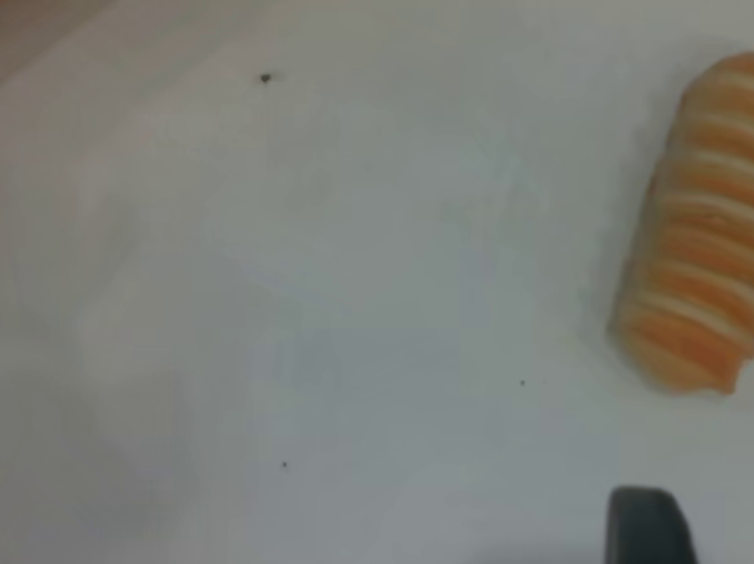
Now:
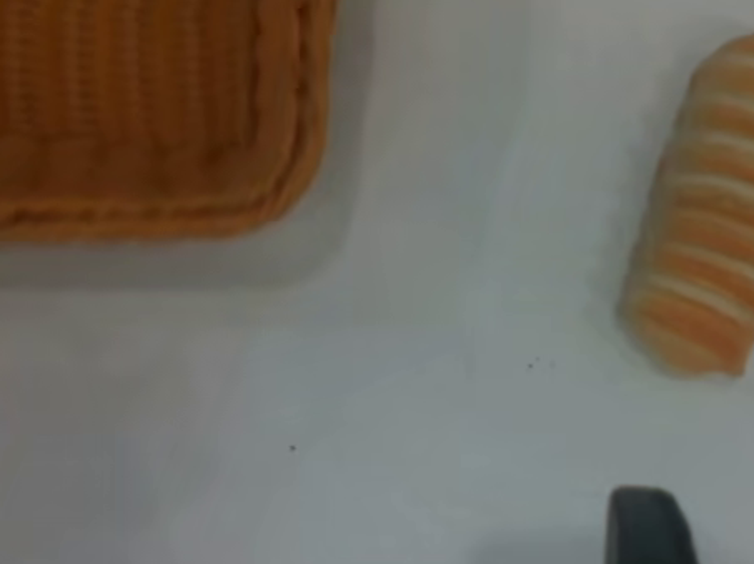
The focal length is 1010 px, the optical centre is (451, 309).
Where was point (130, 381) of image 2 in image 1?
[122, 397]
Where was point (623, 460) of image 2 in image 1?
[615, 476]
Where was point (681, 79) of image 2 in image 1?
[672, 97]
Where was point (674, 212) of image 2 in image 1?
[666, 229]
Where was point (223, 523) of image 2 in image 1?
[215, 539]
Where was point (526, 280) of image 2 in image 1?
[519, 296]
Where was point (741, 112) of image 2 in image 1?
[731, 131]
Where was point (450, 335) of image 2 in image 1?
[442, 351]
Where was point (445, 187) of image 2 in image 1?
[437, 204]
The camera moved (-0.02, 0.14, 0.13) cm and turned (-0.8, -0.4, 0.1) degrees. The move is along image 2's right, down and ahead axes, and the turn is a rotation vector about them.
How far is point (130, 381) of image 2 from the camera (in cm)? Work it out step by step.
Match in image 1: (122, 397)
Lens distortion: small
With the camera's turn undone = (122, 397) rotated by (0.8, 0.4, -0.1) degrees = (130, 383)
Shift in y = 383 - 381 = 2 px, too small to triangulate
Depth ~ 42.0 cm
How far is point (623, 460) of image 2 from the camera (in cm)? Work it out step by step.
Match in image 1: (615, 476)
Lens distortion: small
With the camera's turn undone = (615, 476) rotated by (0.8, 0.4, -0.1) degrees = (622, 461)
Shift in x = 622 - 623 = -1 px, too small to triangulate
Depth ~ 41.4 cm
